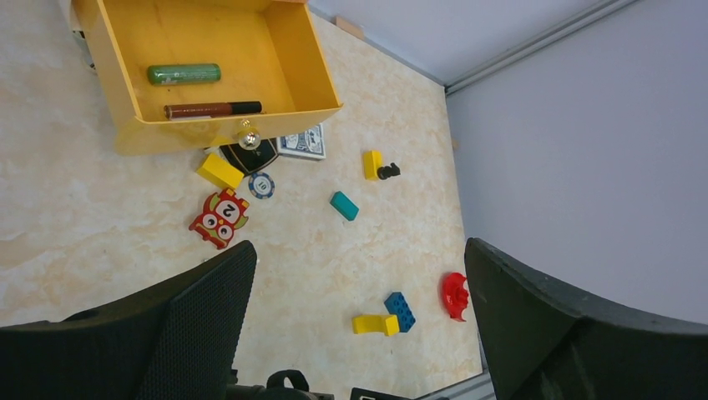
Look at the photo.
How far are pixel (x=58, y=292) and pixel (x=410, y=354) from each other in meters? Reply in plain English.
Answer: It comes to 0.521 m.
Range to pixel (x=536, y=343) in meters? Reply in plain English.
Answer: 0.088 m.
Judging from the image, how far is pixel (x=79, y=287) from pixel (x=183, y=374) in meters? Reply in plain English.
Answer: Around 0.358 m, point to point.
the camera and pixel (x=79, y=287) more than 0.2 m apart? Yes or no?
Answer: Yes.
0.6 m: is pixel (x=525, y=133) farther than that from the camera? Yes or no?
Answer: Yes.
How far is pixel (x=410, y=354) from me, looking through this camera in meters? Reply in plain English.
Answer: It's 0.645 m away.
What's the distance to pixel (x=58, y=292) from the camera position in meters? Reply in plain English.
Answer: The depth is 0.342 m.
In this image, which is closer: pixel (x=183, y=374) or pixel (x=596, y=269)? Reply in plain English.
Answer: Pixel (x=183, y=374) sits closer.
